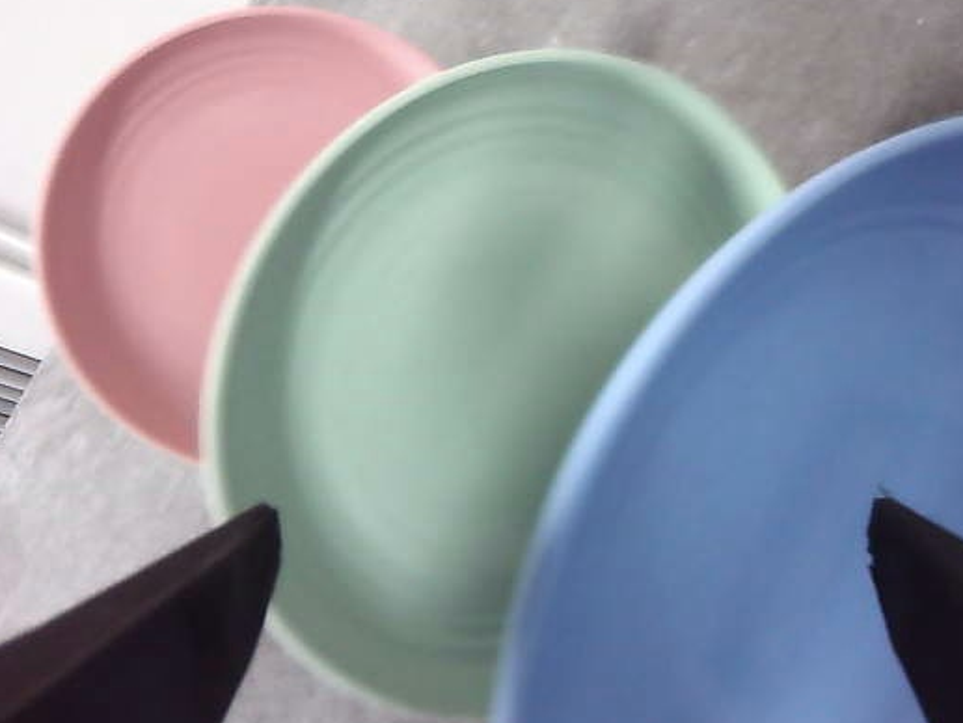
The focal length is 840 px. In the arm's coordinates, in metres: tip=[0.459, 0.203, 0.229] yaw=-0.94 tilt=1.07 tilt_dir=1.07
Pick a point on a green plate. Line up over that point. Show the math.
Green plate: at (429, 366)
Going straight down, the gripper lands at: (578, 529)
Error right in the image ≈ -0.093 m
Error up in the image ≈ 0.080 m
Image right, in the arm's axes = (cos(yaw), sin(yaw)) = (cos(-0.94), sin(-0.94)) = (0.590, -0.808)
Image up, in the arm's axes = (-sin(yaw), cos(yaw)) = (0.808, 0.590)
Move = error right · image right + error up · image up = -0.093 · (0.590, -0.808) + 0.080 · (0.808, 0.590) = (0.010, 0.122) m
Goal = tip + move = (0.459, 0.203) + (0.010, 0.122) = (0.469, 0.325) m
Distance to move = √(0.010² + 0.122²) = 0.122 m
Lined up already (within 0.02 m)? 0.122 ≥ 0.02, so no
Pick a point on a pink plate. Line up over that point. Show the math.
Pink plate: at (185, 202)
Going straight down, the gripper lands at: (578, 529)
Error right in the image ≈ -0.230 m
Error up in the image ≈ 0.192 m
Image right, in the arm's axes = (cos(yaw), sin(yaw)) = (cos(-0.94), sin(-0.94)) = (0.590, -0.808)
Image up, in the arm's axes = (-sin(yaw), cos(yaw)) = (0.808, 0.590)
Move = error right · image right + error up · image up = -0.230 · (0.590, -0.808) + 0.192 · (0.808, 0.590) = (0.019, 0.299) m
Goal = tip + move = (0.459, 0.203) + (0.019, 0.299) = (0.478, 0.502) m
Distance to move = √(0.019² + 0.299²) = 0.300 m
Lined up already (within 0.02 m)? 0.300 ≥ 0.02, so no
